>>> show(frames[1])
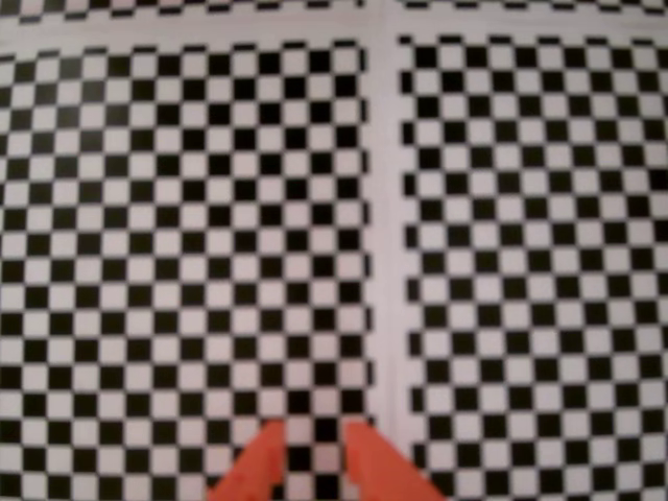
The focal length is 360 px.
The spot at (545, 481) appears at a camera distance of 3.4 inches.
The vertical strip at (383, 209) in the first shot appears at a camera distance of 3.4 inches.
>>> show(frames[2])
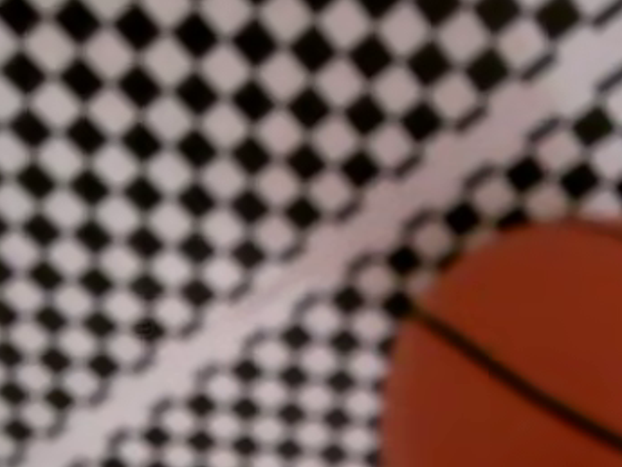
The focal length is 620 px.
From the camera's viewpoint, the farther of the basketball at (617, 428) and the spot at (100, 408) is the spot at (100, 408).
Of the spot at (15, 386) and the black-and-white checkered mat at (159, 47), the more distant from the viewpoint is the spot at (15, 386).
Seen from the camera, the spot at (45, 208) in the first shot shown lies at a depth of 3.4 inches.
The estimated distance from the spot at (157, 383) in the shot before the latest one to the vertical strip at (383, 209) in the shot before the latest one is 2.7 inches.
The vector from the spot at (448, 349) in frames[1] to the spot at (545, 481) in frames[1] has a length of 1.6 inches.
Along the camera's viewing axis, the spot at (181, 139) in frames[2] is 4.3 inches out.
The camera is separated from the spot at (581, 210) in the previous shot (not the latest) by 3.5 inches.
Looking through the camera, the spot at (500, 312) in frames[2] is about 2.7 inches away.
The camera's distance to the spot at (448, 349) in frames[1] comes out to 3.4 inches.
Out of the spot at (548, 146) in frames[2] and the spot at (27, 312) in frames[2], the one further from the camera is the spot at (27, 312) in frames[2].
